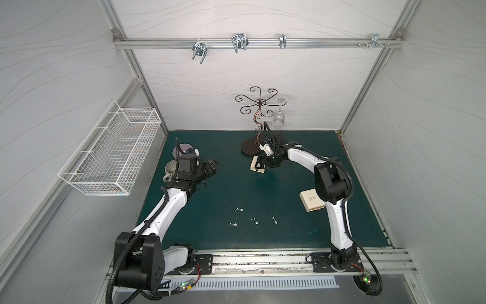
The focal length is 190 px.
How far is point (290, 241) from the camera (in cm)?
82.2
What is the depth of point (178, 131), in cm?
124.8
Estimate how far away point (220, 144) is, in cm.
110.4
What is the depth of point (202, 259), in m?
0.755
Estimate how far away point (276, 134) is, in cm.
86.9
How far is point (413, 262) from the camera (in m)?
0.759
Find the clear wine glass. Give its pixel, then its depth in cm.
(279, 118), 98.3 cm
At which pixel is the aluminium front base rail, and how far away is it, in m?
(292, 263), 0.767 m
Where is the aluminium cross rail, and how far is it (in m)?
(253, 42), 0.809 m
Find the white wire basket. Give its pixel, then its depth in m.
(132, 133), 0.783 m
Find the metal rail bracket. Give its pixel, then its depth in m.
(375, 40), 0.787 m
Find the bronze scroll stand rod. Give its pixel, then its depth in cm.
(261, 130), 108.4 cm
